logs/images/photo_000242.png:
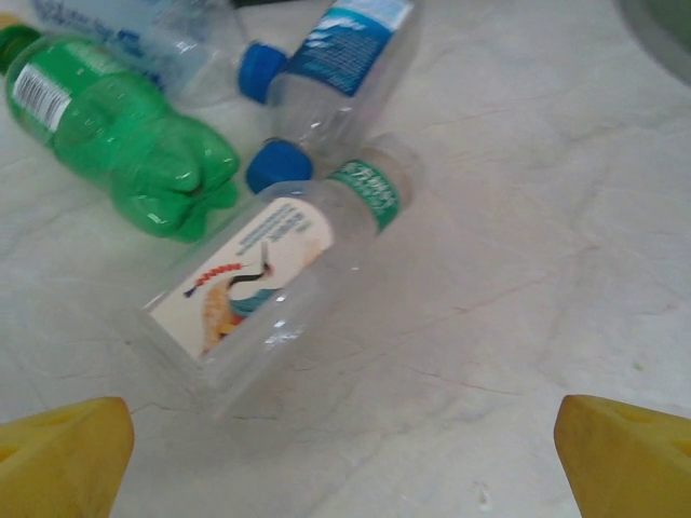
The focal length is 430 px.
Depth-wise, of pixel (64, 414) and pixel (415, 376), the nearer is pixel (64, 414).
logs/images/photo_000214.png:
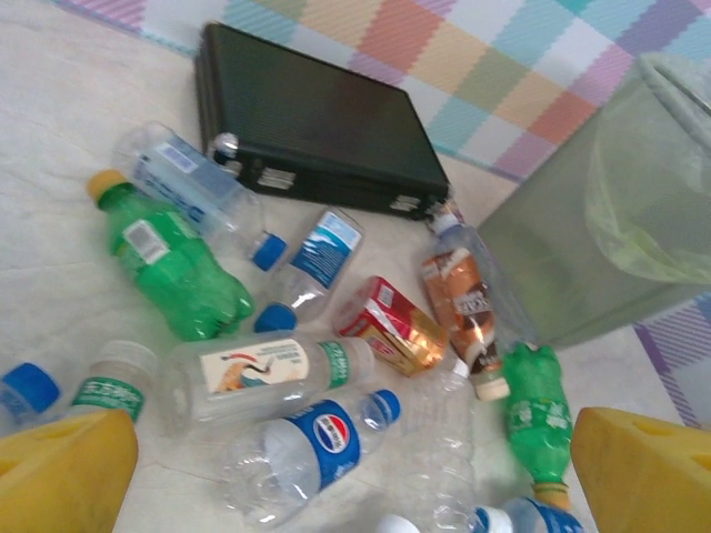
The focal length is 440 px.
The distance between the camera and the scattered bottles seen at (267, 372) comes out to 11.7 inches.
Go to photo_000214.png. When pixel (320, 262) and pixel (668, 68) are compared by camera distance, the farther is pixel (668, 68).
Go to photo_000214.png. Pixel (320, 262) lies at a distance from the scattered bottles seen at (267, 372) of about 4.7 inches.
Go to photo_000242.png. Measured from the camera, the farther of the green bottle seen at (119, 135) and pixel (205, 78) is pixel (205, 78).
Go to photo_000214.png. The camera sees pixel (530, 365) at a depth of 18.3 inches.
